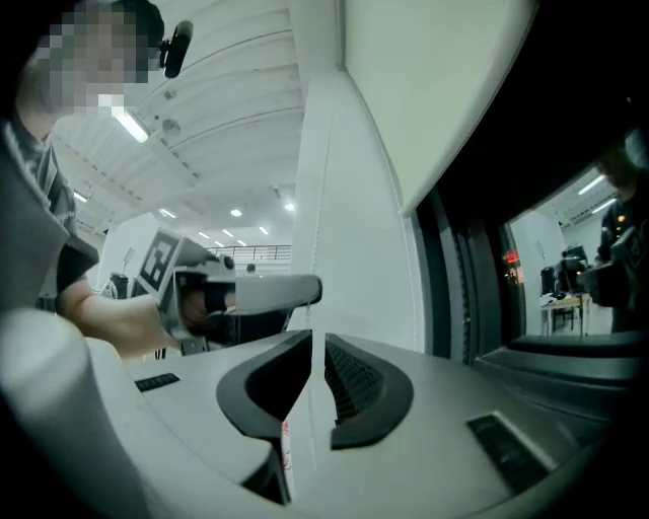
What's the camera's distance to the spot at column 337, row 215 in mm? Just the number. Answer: 294
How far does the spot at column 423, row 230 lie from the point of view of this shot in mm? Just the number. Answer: 245
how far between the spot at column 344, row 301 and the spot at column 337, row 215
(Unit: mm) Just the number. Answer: 164
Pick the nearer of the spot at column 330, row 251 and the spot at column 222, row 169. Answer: spot at column 330, row 251
